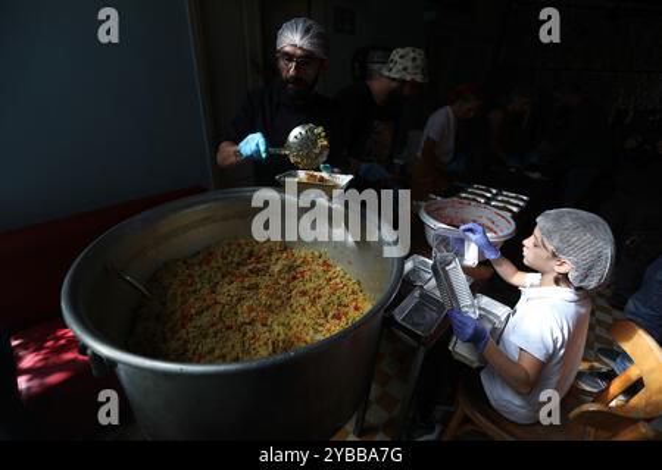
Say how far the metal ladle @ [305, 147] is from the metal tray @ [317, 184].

~0.16 m

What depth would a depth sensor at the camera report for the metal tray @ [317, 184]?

~1.41 m

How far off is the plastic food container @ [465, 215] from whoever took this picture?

~1.69 m

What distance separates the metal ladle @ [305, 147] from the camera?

~1.48 m

